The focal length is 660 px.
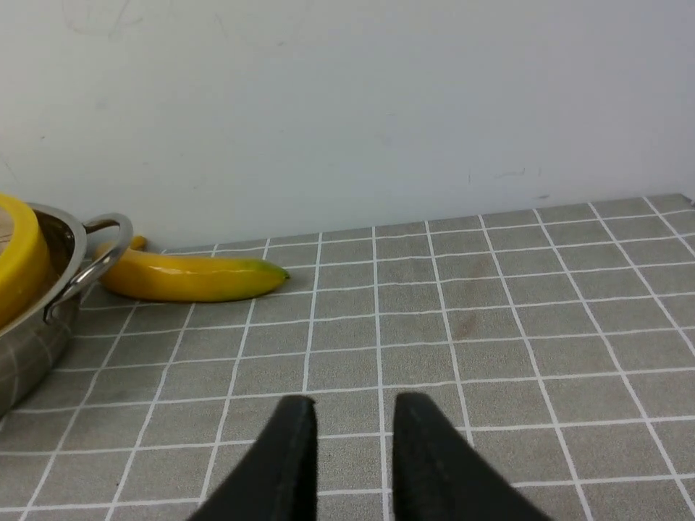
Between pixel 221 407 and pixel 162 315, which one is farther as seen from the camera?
pixel 162 315

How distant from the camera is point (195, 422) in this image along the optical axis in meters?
0.391

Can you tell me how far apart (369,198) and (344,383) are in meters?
0.216

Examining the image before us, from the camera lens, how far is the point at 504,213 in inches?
22.56

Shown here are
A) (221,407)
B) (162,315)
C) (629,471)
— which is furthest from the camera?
(162,315)

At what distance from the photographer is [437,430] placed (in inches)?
3.87

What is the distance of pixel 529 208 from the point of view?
574 millimetres

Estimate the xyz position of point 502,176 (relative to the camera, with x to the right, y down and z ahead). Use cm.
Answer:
(13.0, -7.1, 55.8)

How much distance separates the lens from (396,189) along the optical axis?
0.570 metres

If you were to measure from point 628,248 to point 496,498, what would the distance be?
45.7 centimetres

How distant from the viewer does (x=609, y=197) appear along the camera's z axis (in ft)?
1.863

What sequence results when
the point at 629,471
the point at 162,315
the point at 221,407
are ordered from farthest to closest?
the point at 162,315
the point at 221,407
the point at 629,471

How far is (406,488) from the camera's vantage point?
104 millimetres

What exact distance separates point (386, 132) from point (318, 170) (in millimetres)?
67

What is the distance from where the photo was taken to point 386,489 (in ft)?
1.082

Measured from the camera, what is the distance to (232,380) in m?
0.423

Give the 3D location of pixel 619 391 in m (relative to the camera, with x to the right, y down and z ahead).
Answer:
(0.150, 0.072, 0.368)

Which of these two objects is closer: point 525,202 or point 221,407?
point 221,407

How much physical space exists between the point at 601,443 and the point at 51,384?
0.348 meters

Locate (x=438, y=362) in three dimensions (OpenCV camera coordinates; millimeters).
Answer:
(57, 64, 412)

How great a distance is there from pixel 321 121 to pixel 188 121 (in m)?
0.108

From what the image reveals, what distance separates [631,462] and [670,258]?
202 millimetres

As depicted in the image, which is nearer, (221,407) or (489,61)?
(221,407)
